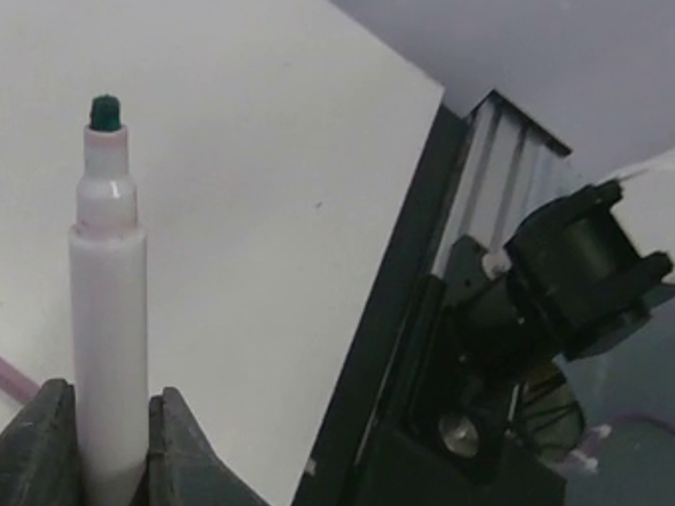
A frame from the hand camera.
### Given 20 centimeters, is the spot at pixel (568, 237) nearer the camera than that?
no

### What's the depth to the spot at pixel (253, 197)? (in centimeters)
about 57.6 centimeters

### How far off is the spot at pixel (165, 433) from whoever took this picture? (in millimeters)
about 110 millimeters

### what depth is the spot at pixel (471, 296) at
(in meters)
about 0.604 meters

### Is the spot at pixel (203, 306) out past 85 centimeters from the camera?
no

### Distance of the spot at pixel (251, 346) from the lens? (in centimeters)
about 50.5 centimeters

